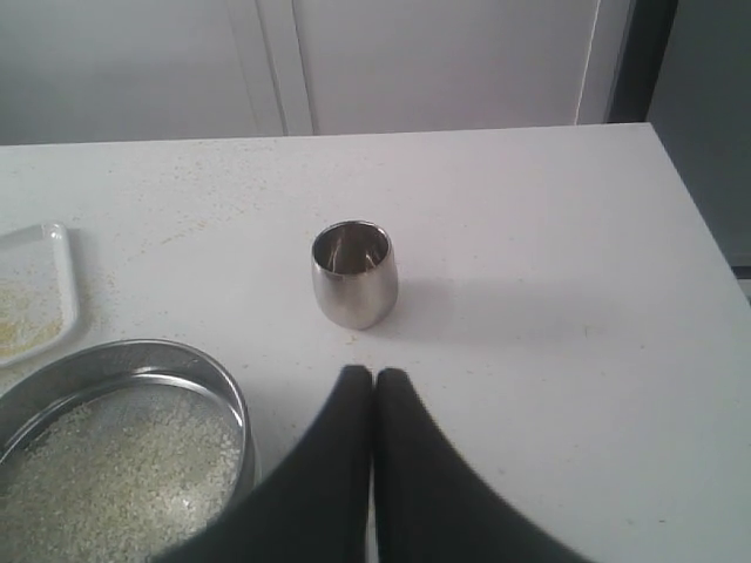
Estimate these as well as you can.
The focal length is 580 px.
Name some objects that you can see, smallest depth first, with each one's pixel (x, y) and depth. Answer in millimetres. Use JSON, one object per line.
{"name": "round metal pan", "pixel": [28, 407], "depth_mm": 449}
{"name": "silver metal cup", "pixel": [356, 275], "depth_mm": 458}
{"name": "white plastic tray", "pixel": [39, 302], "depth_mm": 572}

